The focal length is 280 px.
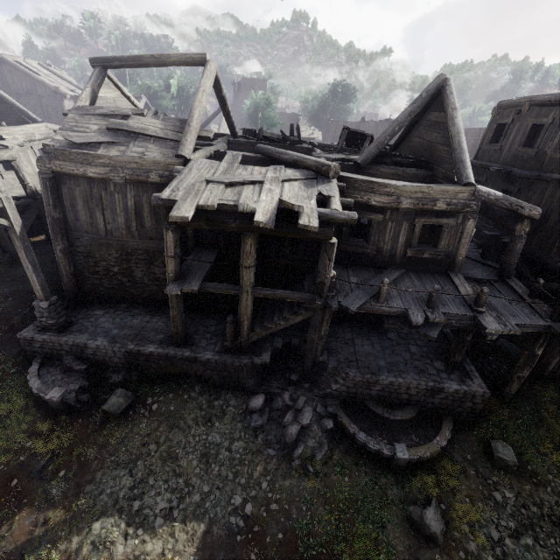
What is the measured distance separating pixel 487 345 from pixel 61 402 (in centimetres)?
1624

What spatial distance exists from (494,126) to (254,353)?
16.7 metres

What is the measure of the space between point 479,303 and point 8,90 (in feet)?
149

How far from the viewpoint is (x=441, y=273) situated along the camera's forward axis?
33.9 feet

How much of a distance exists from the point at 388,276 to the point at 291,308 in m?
3.59

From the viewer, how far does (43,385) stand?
9156 mm

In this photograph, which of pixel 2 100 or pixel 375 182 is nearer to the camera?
pixel 375 182

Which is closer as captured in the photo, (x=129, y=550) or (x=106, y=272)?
(x=129, y=550)

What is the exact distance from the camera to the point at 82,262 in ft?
36.4

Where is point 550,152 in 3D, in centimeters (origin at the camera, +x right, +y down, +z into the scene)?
(1097, -516, 1134)

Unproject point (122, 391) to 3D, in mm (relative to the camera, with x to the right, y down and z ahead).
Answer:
(-5285, 3754, 9422)

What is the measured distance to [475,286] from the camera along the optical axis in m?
10.1

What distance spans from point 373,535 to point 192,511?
472 cm

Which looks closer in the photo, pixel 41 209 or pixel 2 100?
pixel 41 209

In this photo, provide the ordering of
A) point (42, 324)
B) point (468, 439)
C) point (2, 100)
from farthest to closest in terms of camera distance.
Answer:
point (2, 100)
point (42, 324)
point (468, 439)

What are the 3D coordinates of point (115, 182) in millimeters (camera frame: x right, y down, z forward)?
(-5536, -3275, 9398)

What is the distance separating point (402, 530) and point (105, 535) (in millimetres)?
7534

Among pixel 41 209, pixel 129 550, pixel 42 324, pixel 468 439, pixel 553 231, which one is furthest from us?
pixel 41 209

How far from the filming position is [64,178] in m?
9.60

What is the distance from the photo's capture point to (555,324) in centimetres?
838

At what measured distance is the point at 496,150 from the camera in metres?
14.2

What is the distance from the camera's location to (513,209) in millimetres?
9133

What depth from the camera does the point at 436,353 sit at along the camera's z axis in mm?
10289
